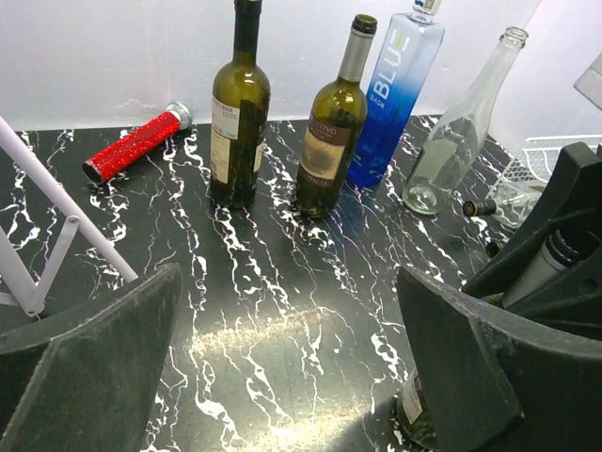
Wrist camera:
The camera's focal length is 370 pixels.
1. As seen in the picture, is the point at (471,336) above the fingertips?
No.
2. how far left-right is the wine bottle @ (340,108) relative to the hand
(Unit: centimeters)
About 5.9 cm to the right, I think.
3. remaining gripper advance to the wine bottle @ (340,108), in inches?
13.1 in forward.
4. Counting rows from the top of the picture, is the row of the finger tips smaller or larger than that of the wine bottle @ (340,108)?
The row number is larger for the finger tips.
